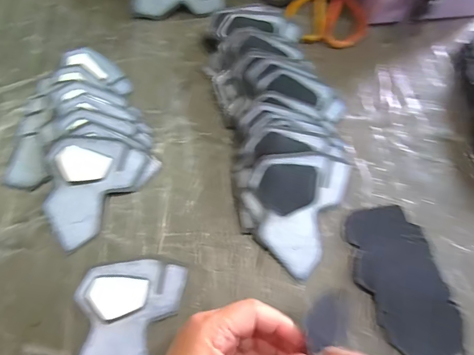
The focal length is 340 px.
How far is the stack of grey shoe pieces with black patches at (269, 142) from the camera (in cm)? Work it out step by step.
Endpoints: (250, 4), (309, 275)
True size ≈ 31.9 cm
Size in pixels = √((309 - 250)² + (275 - 4)²) = 277 px
Distance from the camera = focal length · true size / size in pixels = 340 · 31.9 / 277 = 39.2 cm
